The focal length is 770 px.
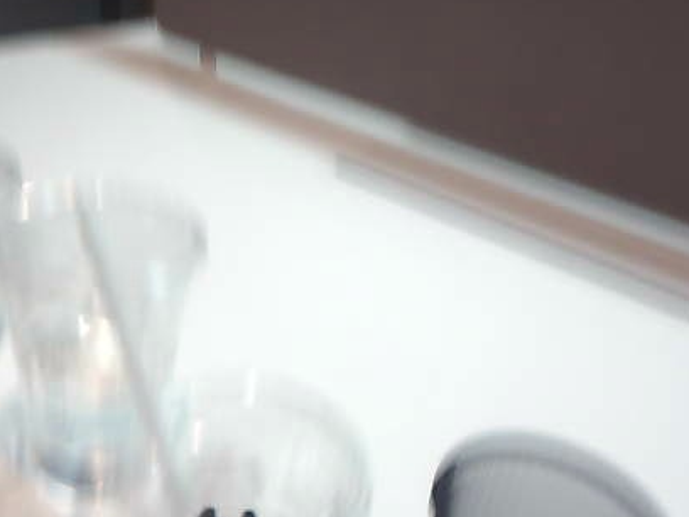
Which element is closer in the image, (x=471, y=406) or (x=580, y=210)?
(x=471, y=406)

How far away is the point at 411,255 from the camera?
2.195 feet

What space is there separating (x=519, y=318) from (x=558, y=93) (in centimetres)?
29.2

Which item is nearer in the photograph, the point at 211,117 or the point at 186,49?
the point at 211,117

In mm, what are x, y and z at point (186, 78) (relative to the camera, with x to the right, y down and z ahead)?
(-206, -235, 988)

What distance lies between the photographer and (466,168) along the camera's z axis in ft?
2.833

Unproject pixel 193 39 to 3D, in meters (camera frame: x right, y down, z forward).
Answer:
(-0.211, -0.305, 1.057)

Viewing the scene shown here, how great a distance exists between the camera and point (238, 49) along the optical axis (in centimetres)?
101.6

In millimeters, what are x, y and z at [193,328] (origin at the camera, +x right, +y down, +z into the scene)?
(-104, 48, 522)

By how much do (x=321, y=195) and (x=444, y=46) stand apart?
23.3cm

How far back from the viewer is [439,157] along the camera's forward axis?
882 millimetres

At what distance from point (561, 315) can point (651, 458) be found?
156mm

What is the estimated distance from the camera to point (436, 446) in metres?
0.463

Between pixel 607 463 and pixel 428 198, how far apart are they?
0.359 m

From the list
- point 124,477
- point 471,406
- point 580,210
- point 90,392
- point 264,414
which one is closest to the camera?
point 264,414

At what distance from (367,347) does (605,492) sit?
0.244m

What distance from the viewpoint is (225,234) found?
64.7cm

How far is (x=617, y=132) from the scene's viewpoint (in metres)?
0.774

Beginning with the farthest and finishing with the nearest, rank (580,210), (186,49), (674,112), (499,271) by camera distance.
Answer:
(186,49) > (580,210) > (674,112) > (499,271)

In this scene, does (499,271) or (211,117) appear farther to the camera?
(211,117)

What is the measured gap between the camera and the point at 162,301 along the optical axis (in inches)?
12.94

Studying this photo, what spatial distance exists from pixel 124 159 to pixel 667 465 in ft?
1.760

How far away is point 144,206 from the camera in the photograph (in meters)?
0.351
